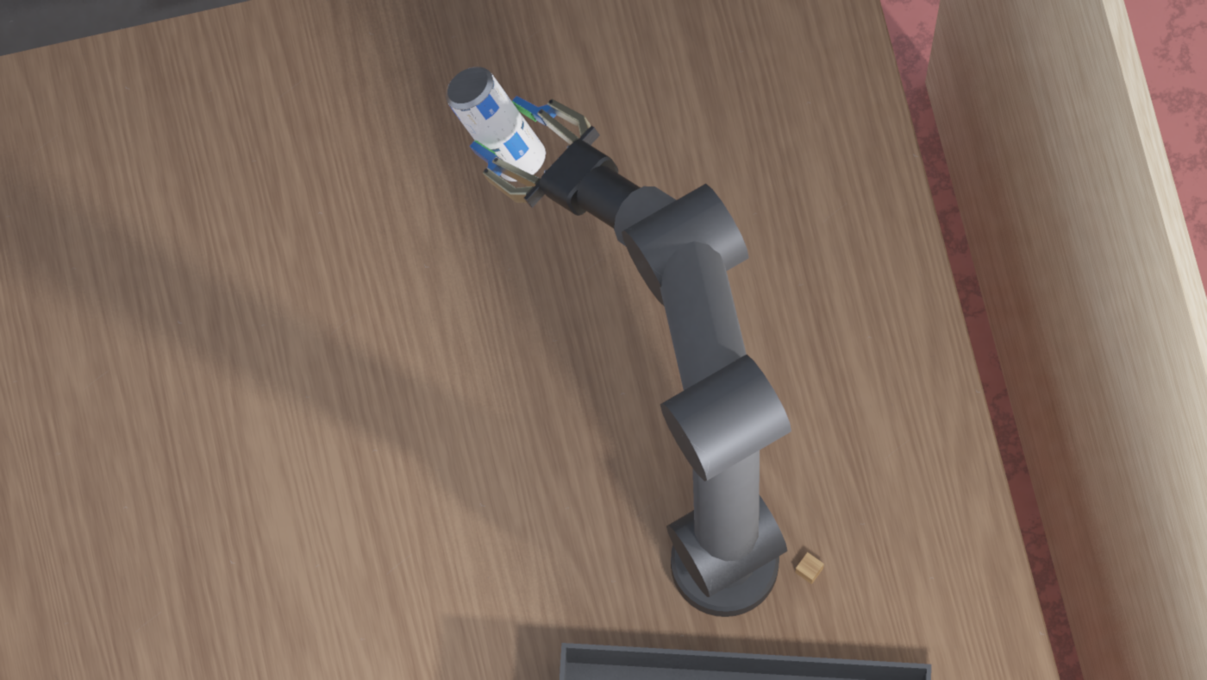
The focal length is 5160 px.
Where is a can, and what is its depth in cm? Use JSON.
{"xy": [494, 119], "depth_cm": 519.4}
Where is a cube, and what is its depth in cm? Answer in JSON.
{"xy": [809, 568], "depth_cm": 537.3}
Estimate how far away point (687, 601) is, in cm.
537.9
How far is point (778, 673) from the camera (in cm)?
535.5
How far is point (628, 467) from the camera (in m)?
5.424
